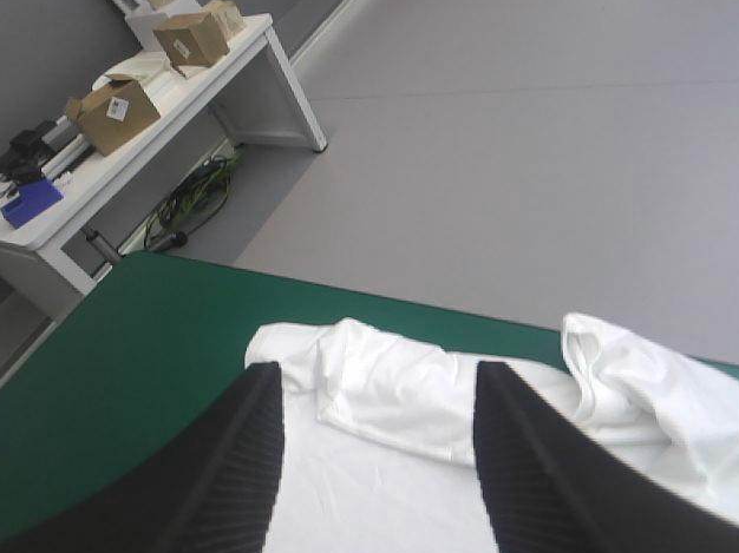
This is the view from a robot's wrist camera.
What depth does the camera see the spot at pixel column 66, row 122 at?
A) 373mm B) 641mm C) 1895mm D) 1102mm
C) 1895mm
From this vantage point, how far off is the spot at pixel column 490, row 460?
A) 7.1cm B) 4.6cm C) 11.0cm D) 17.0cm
C) 11.0cm
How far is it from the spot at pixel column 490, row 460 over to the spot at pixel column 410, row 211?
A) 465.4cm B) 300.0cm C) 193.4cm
C) 193.4cm
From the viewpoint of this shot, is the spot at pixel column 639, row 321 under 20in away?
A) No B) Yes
A) No
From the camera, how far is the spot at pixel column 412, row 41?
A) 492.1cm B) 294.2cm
B) 294.2cm
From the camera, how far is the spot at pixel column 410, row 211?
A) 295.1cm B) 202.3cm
B) 202.3cm
